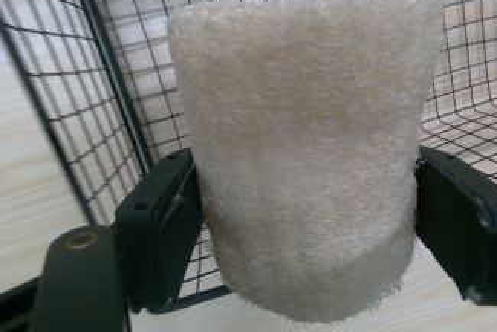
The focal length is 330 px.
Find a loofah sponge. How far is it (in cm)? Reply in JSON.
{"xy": [305, 71], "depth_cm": 5.9}
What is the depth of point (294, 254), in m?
0.076
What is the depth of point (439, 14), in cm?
6.2
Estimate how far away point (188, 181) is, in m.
0.083
